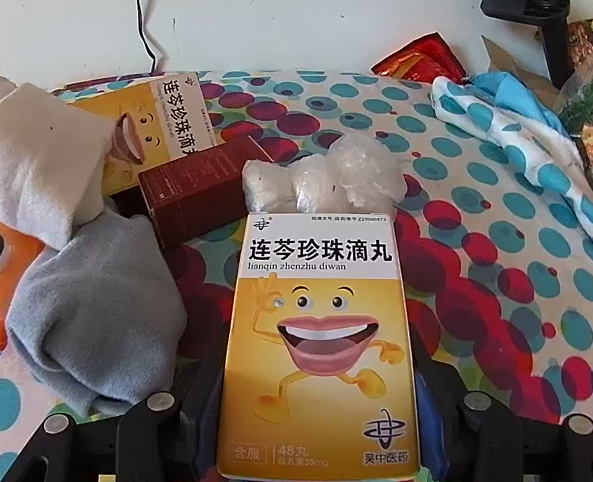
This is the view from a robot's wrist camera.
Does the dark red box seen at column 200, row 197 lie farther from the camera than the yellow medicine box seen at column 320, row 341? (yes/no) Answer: Yes
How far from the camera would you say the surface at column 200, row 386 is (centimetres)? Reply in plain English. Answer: Somewhere near 8.4 centimetres.
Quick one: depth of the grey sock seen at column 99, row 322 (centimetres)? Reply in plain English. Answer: Its depth is about 9.7 centimetres.
